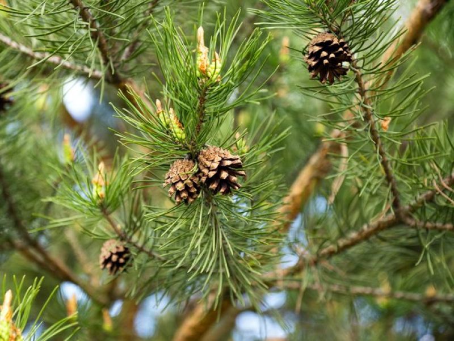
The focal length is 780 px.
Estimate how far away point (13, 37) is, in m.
0.857
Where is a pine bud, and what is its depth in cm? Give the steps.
Position in the image: (204, 60)
Opposite edges: (198, 27), (216, 81)
Apparent size = √((216 - 198)² + (81 - 27)²) = 57 px
Real size ≈ 4.7 cm
Distance = focal length × real size / apparent size = 780 × 4.7 / 57 = 64.3 cm
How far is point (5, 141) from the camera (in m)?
0.993
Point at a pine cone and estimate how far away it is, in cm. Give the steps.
Position in the image: (327, 57)
Opposite edges: (323, 83), (328, 33)
Apparent size = √((328 - 323)² + (83 - 33)²) = 50 px
Real size ≈ 4.3 cm
Distance = focal length × real size / apparent size = 780 × 4.3 / 50 = 67.1 cm
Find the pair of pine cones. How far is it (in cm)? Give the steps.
Position in the image: (205, 175)
Opposite edges: (164, 186), (242, 163)
Apparent size = √((242 - 164)² + (186 - 163)²) = 81 px
Real size ≈ 6.9 cm
Distance = focal length × real size / apparent size = 780 × 6.9 / 81 = 66.4 cm
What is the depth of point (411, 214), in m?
0.806
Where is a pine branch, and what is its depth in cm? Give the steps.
Position in the image: (376, 134)
Opposite edges: (352, 60), (398, 210)
Apparent size = √((398 - 352)² + (210 - 60)²) = 157 px
Real size ≈ 14.8 cm
Distance = focal length × real size / apparent size = 780 × 14.8 / 157 = 73.5 cm
